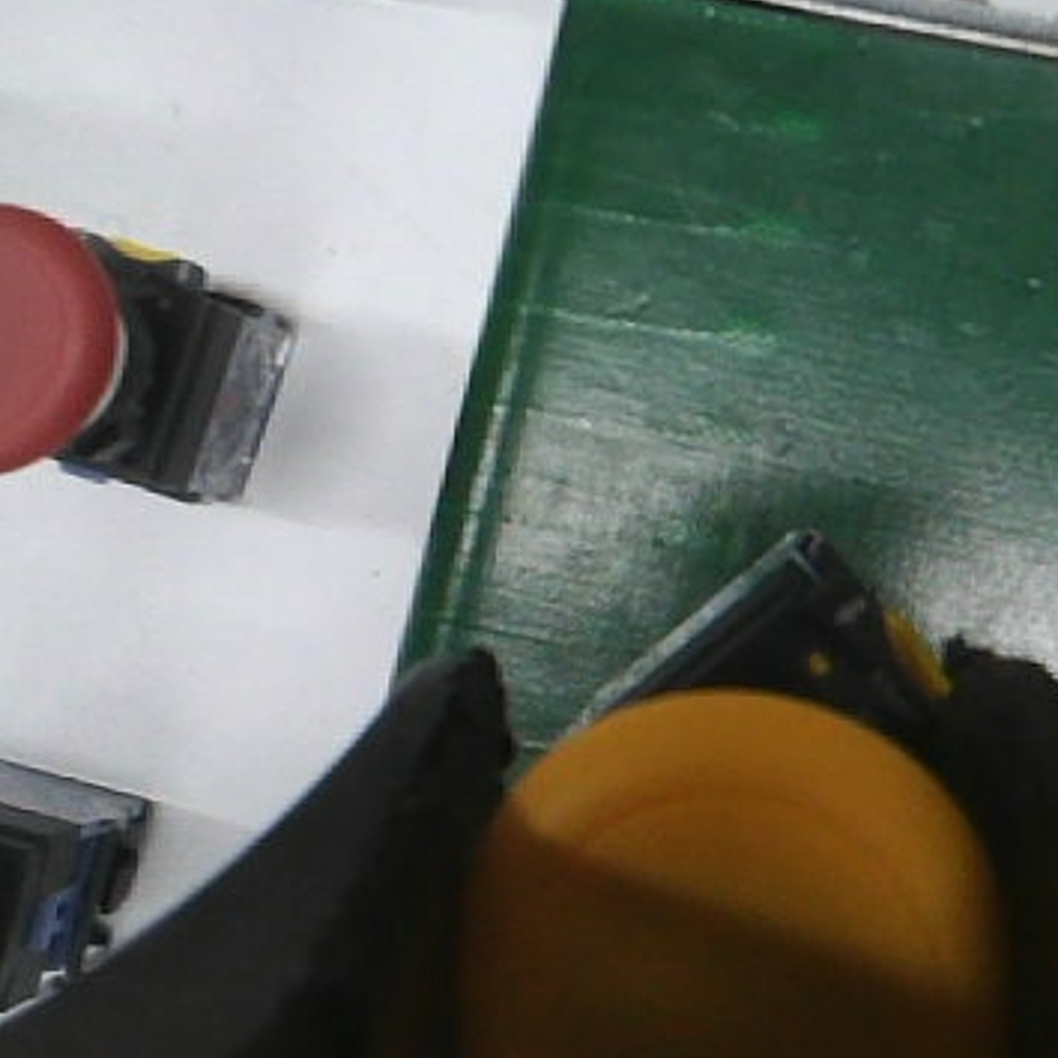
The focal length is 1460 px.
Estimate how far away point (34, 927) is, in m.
0.236
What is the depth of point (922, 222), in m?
0.201
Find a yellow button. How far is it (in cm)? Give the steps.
Position in the image: (736, 939)
Edge pixels: (464, 948), (1002, 948)
Size in pixels = 1002 - 464 = 538 px
True size ≈ 3.8 cm
Depth = focal length · true size / size in pixels = 1460 · 3.8 / 538 = 10.3 cm
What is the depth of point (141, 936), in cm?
7.9
